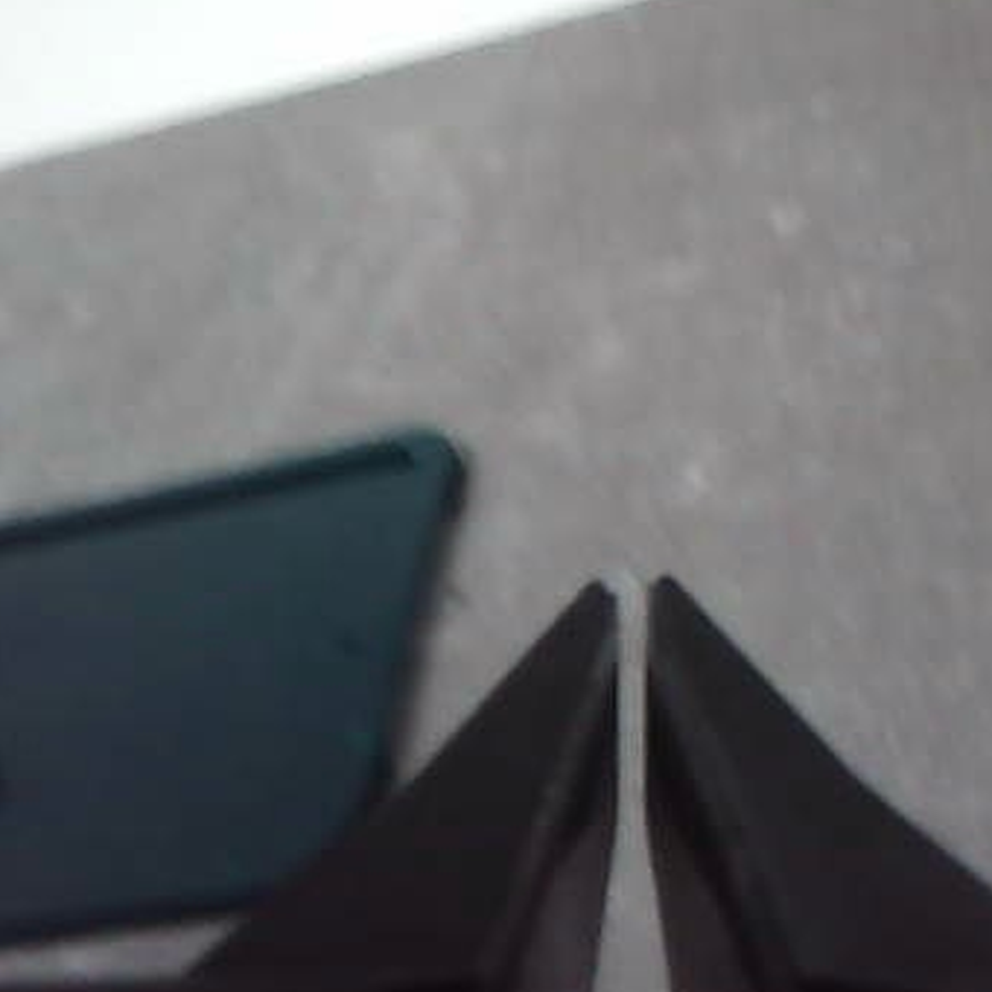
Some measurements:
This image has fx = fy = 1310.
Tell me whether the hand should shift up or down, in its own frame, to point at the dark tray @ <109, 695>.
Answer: It's down.
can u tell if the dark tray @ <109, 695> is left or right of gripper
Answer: Confirmed: left.
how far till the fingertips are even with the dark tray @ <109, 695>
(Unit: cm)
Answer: 20.4 centimetres forward.
